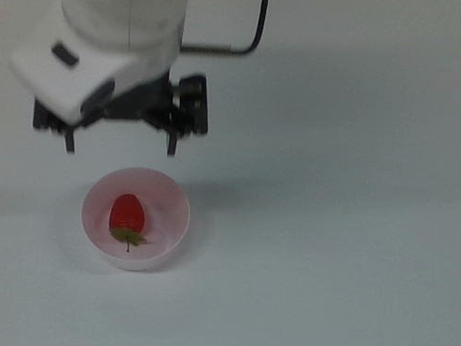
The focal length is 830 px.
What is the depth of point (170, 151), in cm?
77.6
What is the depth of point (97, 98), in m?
0.586
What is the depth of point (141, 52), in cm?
57.2
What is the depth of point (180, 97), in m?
0.699
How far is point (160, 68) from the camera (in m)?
0.607
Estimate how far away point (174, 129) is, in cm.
73.4
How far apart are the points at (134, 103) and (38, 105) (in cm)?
9.5
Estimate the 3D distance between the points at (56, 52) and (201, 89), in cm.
15.5
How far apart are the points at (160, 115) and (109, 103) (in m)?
0.088
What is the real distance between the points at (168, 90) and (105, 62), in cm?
12.8
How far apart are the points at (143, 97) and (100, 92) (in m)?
0.066
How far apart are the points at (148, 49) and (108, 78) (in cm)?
3.4
